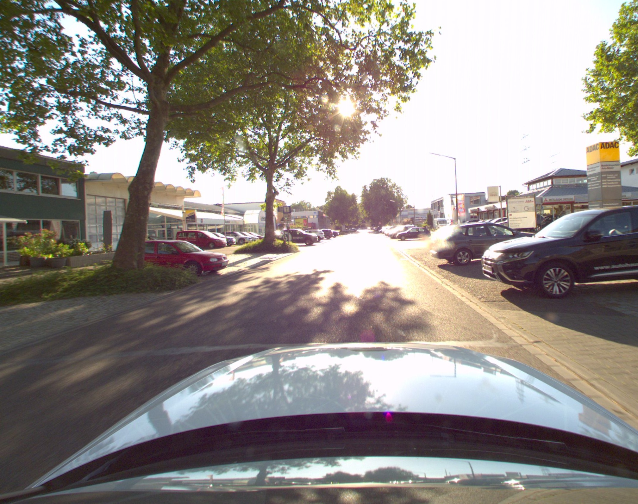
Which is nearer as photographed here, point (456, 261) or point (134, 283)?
point (134, 283)

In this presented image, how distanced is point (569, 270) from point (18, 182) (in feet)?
105

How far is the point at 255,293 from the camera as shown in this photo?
8138mm

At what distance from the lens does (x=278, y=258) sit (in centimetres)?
1996

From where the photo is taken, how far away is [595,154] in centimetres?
1565

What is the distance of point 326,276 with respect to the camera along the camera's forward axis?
1019 centimetres

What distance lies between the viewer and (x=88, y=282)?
9.86 metres

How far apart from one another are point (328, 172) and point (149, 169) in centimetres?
1559

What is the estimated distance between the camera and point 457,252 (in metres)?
10.7

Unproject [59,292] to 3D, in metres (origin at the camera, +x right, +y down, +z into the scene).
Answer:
(-6.73, 0.99, 9.25)

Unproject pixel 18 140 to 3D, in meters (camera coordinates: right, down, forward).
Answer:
(-10.86, -4.13, 12.61)

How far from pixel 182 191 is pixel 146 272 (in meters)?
23.7

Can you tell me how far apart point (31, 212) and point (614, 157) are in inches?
1351

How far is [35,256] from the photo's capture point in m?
17.0

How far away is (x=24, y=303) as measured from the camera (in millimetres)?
8936

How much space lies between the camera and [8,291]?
942cm

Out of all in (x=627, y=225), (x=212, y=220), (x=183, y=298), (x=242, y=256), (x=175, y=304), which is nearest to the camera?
(x=627, y=225)

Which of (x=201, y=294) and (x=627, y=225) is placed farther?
(x=201, y=294)

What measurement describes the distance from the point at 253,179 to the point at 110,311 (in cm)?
2563

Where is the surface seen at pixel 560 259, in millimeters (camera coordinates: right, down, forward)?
(4856, 168, 5588)

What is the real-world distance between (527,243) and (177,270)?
10317 millimetres

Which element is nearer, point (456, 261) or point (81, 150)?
point (456, 261)

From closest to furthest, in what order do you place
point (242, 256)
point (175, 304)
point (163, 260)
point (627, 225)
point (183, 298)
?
point (627, 225) < point (175, 304) < point (183, 298) < point (163, 260) < point (242, 256)
